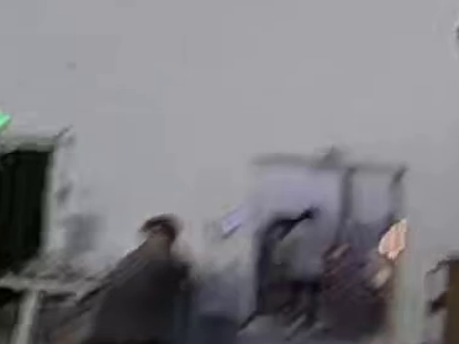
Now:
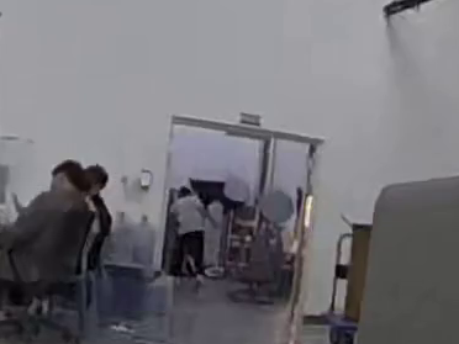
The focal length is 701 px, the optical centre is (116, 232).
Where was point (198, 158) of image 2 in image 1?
[281, 194]
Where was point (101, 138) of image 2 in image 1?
[184, 181]
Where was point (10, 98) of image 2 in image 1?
[89, 143]
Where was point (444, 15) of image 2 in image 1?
out of view
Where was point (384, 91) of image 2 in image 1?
out of view
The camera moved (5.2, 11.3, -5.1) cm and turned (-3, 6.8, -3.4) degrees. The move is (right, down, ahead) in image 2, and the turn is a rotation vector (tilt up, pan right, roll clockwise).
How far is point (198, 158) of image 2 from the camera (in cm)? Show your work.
In image 1: (281, 194)
Lens distortion: small
With the camera's turn undone = (281, 194) rotated by (3, -6.8, 3.4) degrees = (199, 165)
Shift in y = 165 − 158 = 7 px, too small to triangulate
Depth by eye ≈ 761.5 cm
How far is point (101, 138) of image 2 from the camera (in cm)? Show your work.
In image 1: (184, 181)
Lens distortion: small
With the camera's turn undone = (184, 181) rotated by (3, -6.8, 3.4) degrees = (105, 146)
Shift in y = 146 − 138 = 8 px, too small to triangulate
Depth by eye ≈ 732.4 cm
